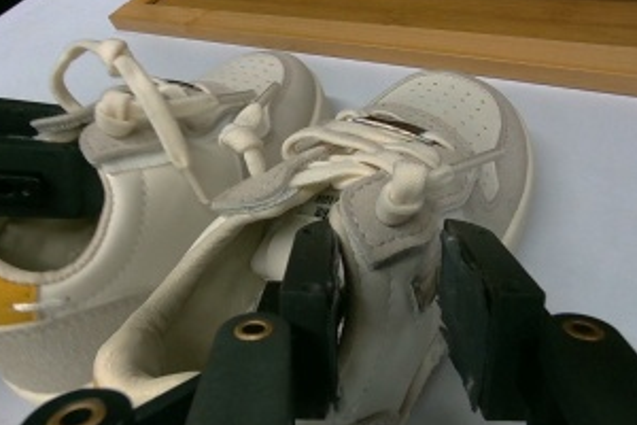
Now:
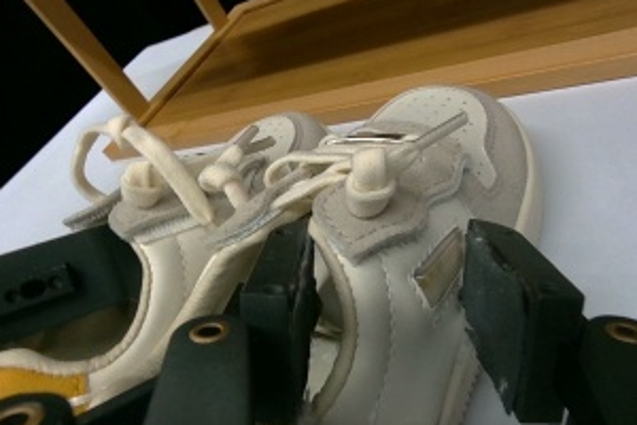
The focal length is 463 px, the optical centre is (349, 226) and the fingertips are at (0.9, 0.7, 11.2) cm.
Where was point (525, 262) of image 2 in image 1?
[493, 261]
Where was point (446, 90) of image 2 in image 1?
[468, 82]
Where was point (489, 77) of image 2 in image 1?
[520, 59]
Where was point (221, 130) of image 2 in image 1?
[239, 32]
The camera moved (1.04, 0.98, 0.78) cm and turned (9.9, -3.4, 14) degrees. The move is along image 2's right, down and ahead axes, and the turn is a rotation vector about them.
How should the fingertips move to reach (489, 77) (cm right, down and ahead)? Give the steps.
Match in image 1: (520, 59)
Lens distortion: small
With the camera's turn undone = (520, 59) rotated by (-9.9, 3.4, -14) degrees = (507, 104)
Disparity in y = 104 - 77 = 27 px
Pixels from centre = 104 - 226 = -122 px
Depth = (focal length · move down - pixels from centre · move ahead) / disparity = (463 · 0.98 - (-122) · 0.78) / 27 = (453.74 - (-95.16)) / 27 = 548.9 / 27 = 20.3 cm
Right of the camera = (x - centre x) · depth / focal length = (489 - 349) · 20.3 / 463 = 6.1 cm
Down from the camera = (y - centre y) · depth / focal length = (77 - 226) · 20.3 / 463 = -6.5 cm
From the fingertips = (right, down, depth) - fingertips = (6.1, -6.5, 20.3) - (0.9, 0.7, 11.2) = (5.2, -7.2, 9.1) cm
Between the fingers? no
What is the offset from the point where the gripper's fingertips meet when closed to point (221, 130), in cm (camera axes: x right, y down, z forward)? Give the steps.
Match in image 1: (239, 32)
Lens distortion: small
With the camera's turn undone = (239, 32) rotated by (-9.9, 3.4, -14) degrees = (241, 148)
Disparity in x = 241 - 221 = 20 px
Pixels from centre = 241 - 349 = -108 px
Depth = (focal length · move right - pixels from centre · move ahead) / disparity = (463 · 1.04 - (-108) · 0.78) / 20 = (481.52 - (-84.24)) / 20 = 565.76 / 20 = 28.3 cm
Right of the camera = (x - centre x) · depth / focal length = (221 - 349) · 28.3 / 463 = -7.8 cm
Down from the camera = (y - centre y) · depth / focal length = (130 - 226) · 28.3 / 463 = -5.9 cm
From the fingertips = (right, down, depth) - fingertips = (-7.8, -5.9, 28.3) - (0.9, 0.7, 11.2) = (-8.7, -6.6, 17.1) cm
Between the fingers? no
